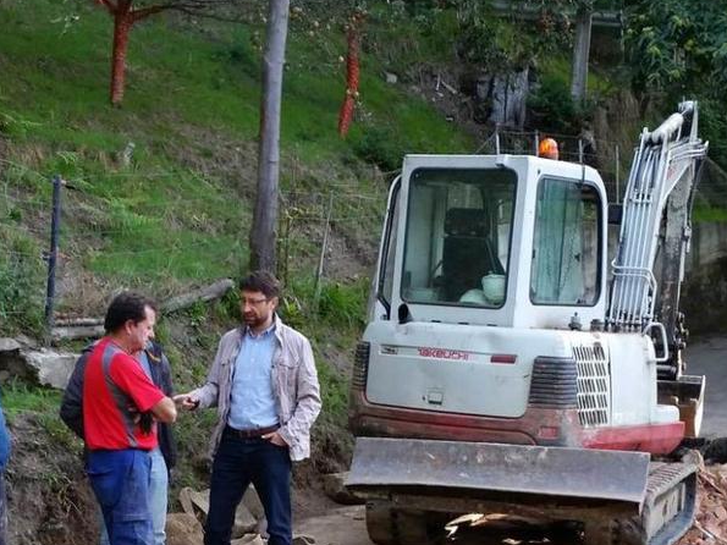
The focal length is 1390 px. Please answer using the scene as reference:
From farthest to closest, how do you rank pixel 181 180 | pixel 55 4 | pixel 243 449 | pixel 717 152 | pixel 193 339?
1. pixel 717 152
2. pixel 55 4
3. pixel 181 180
4. pixel 193 339
5. pixel 243 449

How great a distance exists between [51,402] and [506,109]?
15.2 meters

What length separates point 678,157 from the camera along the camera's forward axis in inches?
495

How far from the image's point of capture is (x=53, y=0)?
20.9m

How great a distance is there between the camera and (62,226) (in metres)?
13.4

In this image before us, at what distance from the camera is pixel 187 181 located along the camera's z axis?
1663cm

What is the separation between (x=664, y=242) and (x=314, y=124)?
29.1ft

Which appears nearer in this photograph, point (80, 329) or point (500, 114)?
point (80, 329)

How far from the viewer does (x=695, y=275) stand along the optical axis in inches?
927

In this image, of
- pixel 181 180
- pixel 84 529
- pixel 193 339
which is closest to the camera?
pixel 84 529

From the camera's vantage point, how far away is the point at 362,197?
18340mm

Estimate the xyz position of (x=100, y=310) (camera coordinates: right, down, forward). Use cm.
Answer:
(-224, 33, 1188)

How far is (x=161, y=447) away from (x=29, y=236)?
5068 mm

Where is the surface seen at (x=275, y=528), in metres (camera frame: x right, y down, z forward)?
(-0.50, 1.47, 7.99)

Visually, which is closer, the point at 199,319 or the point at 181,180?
the point at 199,319

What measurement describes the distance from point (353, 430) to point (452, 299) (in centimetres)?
118

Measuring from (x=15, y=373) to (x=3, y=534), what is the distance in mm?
2977

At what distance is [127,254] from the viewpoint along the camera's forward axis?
1342cm

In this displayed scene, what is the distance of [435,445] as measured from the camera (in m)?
9.41

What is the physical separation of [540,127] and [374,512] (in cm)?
1497

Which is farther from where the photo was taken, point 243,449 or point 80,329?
point 80,329

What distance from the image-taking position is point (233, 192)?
1713 centimetres

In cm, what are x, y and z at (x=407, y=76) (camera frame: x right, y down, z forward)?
(77, -344, 2443)
